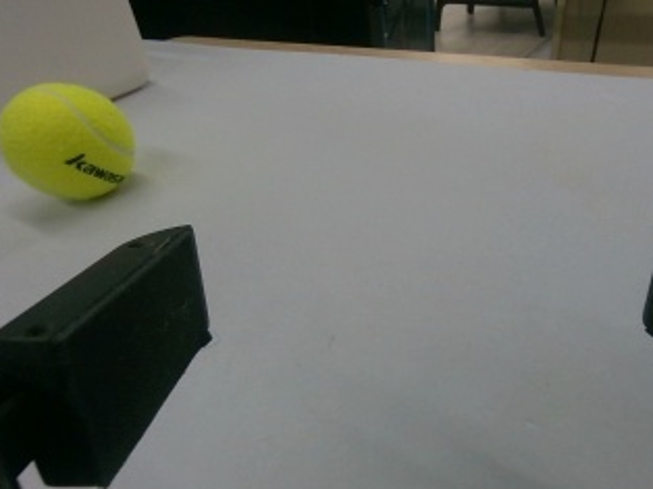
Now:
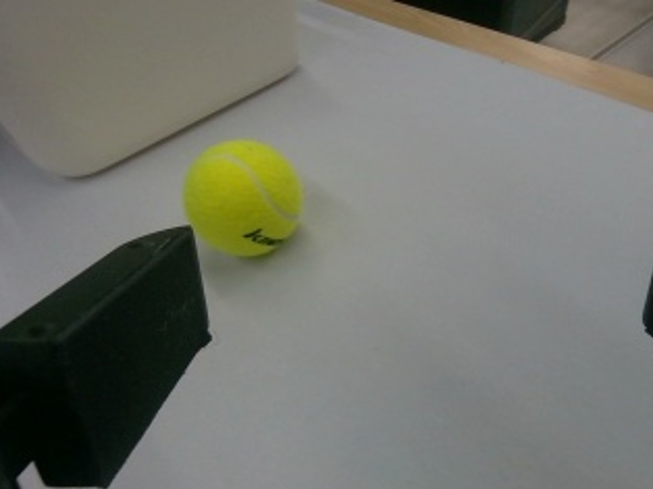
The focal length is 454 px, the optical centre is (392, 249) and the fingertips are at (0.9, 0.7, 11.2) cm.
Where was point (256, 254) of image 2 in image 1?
[87, 197]
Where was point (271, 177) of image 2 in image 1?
[89, 105]
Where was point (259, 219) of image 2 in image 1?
[80, 143]
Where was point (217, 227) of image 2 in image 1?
[32, 154]
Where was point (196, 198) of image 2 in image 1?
[7, 128]
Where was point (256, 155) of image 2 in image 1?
[72, 88]
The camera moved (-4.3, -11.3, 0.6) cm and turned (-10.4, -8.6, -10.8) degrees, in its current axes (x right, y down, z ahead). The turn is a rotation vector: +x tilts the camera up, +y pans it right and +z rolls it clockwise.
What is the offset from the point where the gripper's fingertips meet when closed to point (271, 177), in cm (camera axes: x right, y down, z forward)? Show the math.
Same point in image 1: (89, 105)
Lens distortion: small
With the camera's turn undone = (89, 105) rotated by (10.4, 8.6, 10.8) degrees = (197, -26)
Parallax in y = -26 - 177 = -203 px
Pixels from centre = -26 - 249 = -275 px
Depth = (focal length * move down - pixels from centre * move ahead) / parallax = (454 * (-11.3) - (-275) * 0.6) / (-203) = (-5130.2 - (-165)) / (-203) = -4965.2 / (-203) = 24.5 cm
Right of the camera = (x - centre x) * depth / focal length = (271 - 392) * 24.5 / 454 = -6.5 cm
Down from the camera = (y - centre y) * depth / focal length = (177 - 249) * 24.5 / 454 = -3.9 cm
Offset = (right, down, depth) - fingertips = (-6.5, -3.9, 24.5) - (0.9, 0.7, 11.2) = (-7.4, -4.6, 13.3) cm
Is that point where the fingertips would close? no
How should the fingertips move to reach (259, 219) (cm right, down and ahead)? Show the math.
Same point in image 1: (80, 143)
Lens distortion: small
With the camera's turn undone = (80, 143) rotated by (10.4, 8.6, 10.8) degrees = (186, 14)
Parallax in y = 14 - 219 = -205 px
Pixels from centre = 14 - 249 = -235 px
Depth = (focal length * move down - pixels from centre * move ahead) / parallax = (454 * (-11.3) - (-235) * 0.6) / (-205) = (-5130.2 - (-141)) / (-205) = -4989.2 / (-205) = 24.3 cm
Right of the camera = (x - centre x) * depth / focal length = (259 - 392) * 24.3 / 454 = -7.1 cm
Down from the camera = (y - centre y) * depth / focal length = (219 - 249) * 24.3 / 454 = -1.6 cm
Offset = (right, down, depth) - fingertips = (-7.1, -1.6, 24.3) - (0.9, 0.7, 11.2) = (-8.0, -2.3, 13.1) cm
Is that point where the fingertips would close? no
